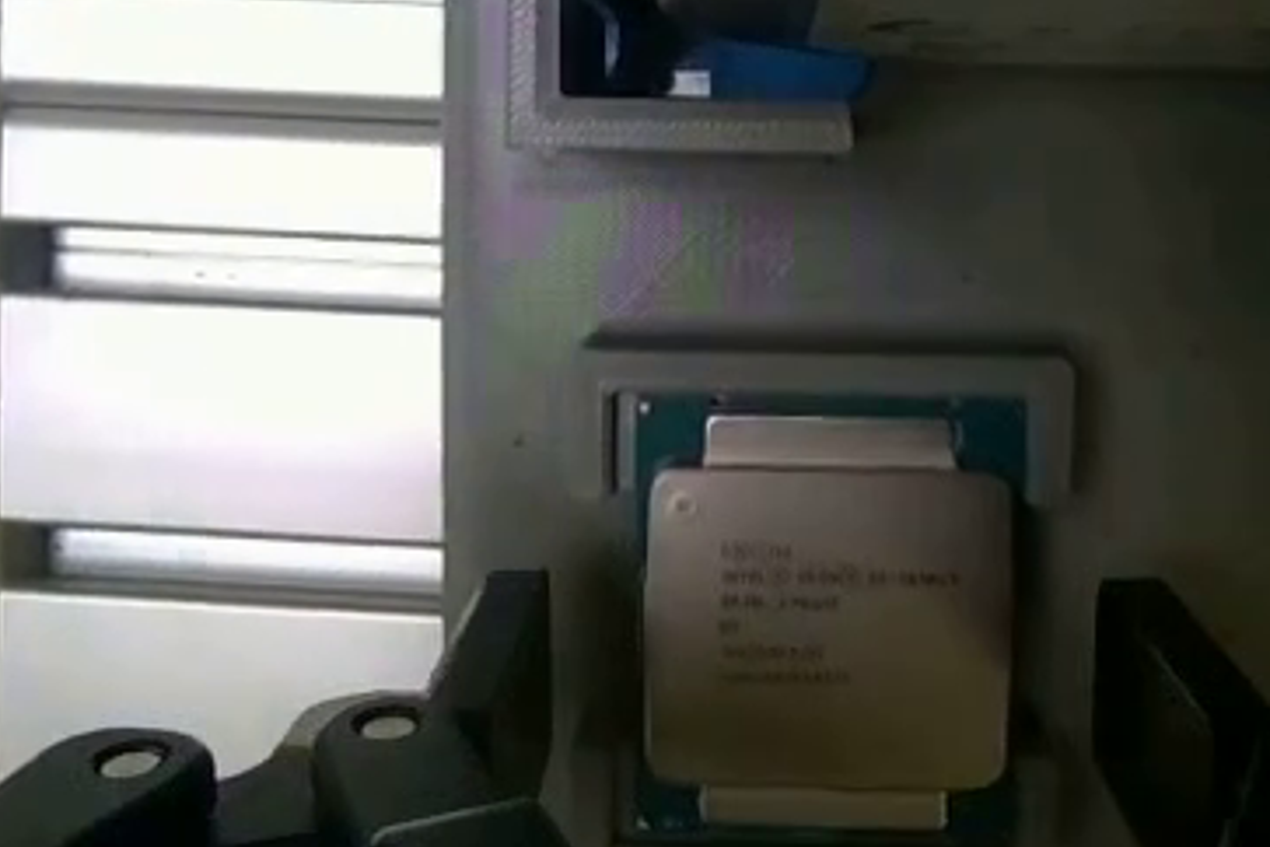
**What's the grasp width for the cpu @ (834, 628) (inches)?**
~1.7 inches.

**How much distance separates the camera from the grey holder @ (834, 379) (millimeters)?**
~161 millimeters.

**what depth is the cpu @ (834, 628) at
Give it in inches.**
~6.2 inches.

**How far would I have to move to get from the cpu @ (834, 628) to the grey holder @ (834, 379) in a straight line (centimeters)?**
~2.8 centimeters.

